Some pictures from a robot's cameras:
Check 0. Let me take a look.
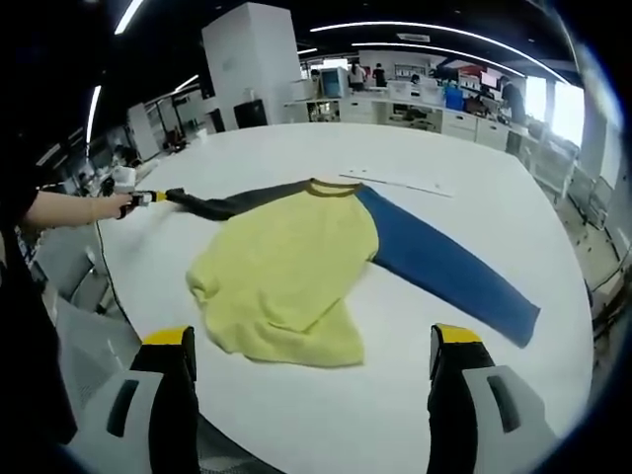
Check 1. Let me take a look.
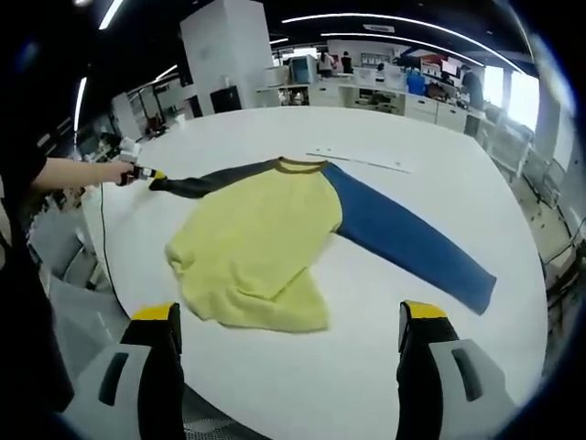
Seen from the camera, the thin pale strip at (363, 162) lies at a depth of 456 millimetres.
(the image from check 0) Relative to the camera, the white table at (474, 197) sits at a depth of 388 millimetres.
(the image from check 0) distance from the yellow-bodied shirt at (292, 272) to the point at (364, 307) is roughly 119 millimetres
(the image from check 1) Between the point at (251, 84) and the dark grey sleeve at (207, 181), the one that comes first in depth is the dark grey sleeve at (207, 181).
